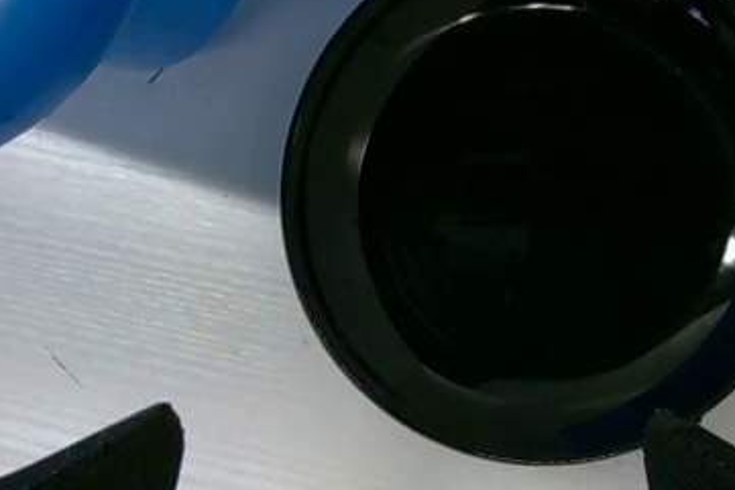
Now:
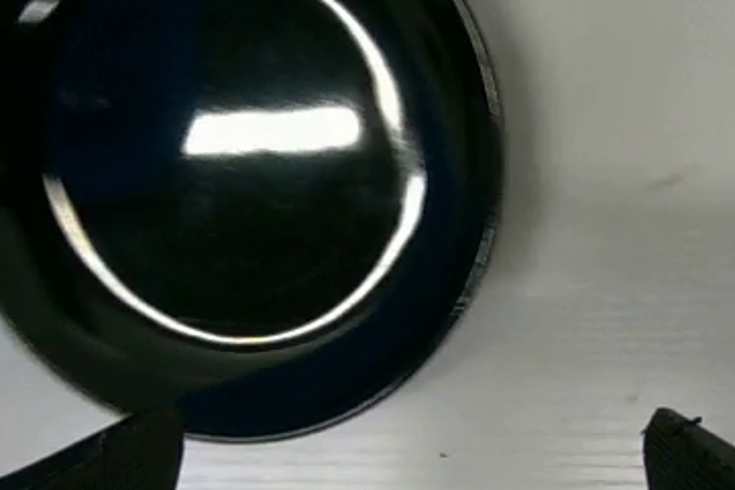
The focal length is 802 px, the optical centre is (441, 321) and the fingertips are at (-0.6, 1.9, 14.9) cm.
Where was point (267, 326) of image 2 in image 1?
[561, 363]
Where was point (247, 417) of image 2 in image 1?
[535, 444]
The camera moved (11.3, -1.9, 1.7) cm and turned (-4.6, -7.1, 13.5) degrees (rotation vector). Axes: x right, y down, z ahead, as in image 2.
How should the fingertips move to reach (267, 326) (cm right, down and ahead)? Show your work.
Match in image 1: (561, 363)
Lens distortion: small
With the camera's turn undone = (561, 363) rotated by (4.6, 7.1, -13.5) degrees = (663, 257)
Parallax in x = 663 − 267 = 396 px
Pixels from centre = 663 − 441 = 222 px
Depth = (focal length × move right − pixels from centre × move ahead) ÷ parallax = (802 × 11.3 − 222 × 1.7) ÷ 396 = (9062.6 − 377.4) ÷ 396 = 8685.2 ÷ 396 = 21.9 cm
Right of the camera = (x − centre x) × depth ÷ focal length = (267 − 441) × 21.9 ÷ 802 = -4.8 cm
Down from the camera = (y − centre y) × depth ÷ focal length = (326 − 321) × 21.9 ÷ 802 = 0.1 cm
Offset = (right, down, depth) − fingertips = (-4.8, 0.1, 21.9) − (-0.6, 1.9, 14.9) = (-4.2, -1.8, 7.0) cm
Between the fingers? no
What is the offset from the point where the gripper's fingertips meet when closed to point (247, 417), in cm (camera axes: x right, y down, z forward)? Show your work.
Match in image 1: (535, 444)
Lens distortion: small
With the camera's turn undone = (535, 444) rotated by (4.6, 7.1, -13.5) degrees = (655, 344)
Parallax in x = 655 − 247 = 408 px
Pixels from centre = 655 − 441 = 214 px
Depth = (focal length × move right − pixels from centre × move ahead) ÷ parallax = (802 × 11.3 − 214 × 1.7) ÷ 408 = (9062.6 − 363.8) ÷ 408 = 8698.8 ÷ 408 = 21.3 cm
Right of the camera = (x − centre x) × depth ÷ focal length = (247 − 441) × 21.3 ÷ 802 = -5.2 cm
Down from the camera = (y − centre y) × depth ÷ focal length = (417 − 321) × 21.3 ÷ 802 = 2.5 cm
Offset = (right, down, depth) − fingertips = (-5.2, 2.5, 21.3) − (-0.6, 1.9, 14.9) = (-4.6, 0.6, 6.4) cm
Between the fingers? no
